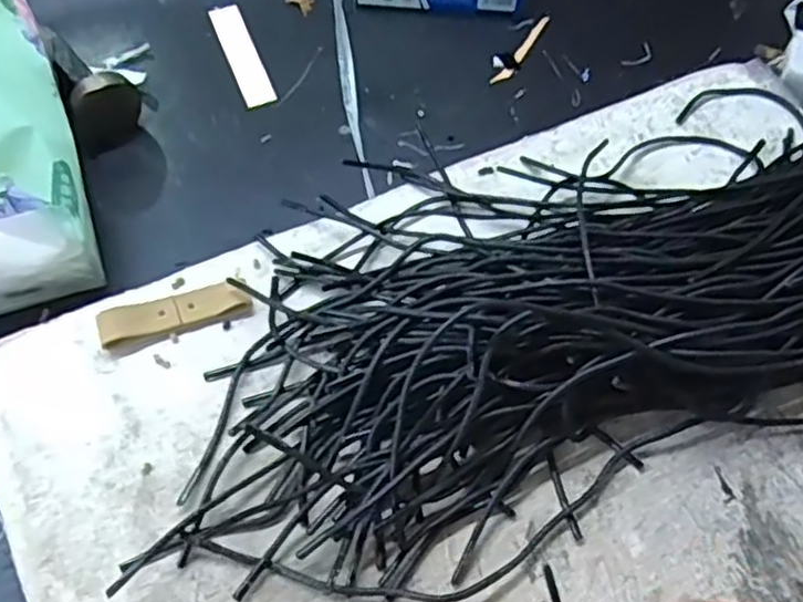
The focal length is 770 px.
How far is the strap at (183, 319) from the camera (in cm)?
31.7
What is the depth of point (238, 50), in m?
0.447
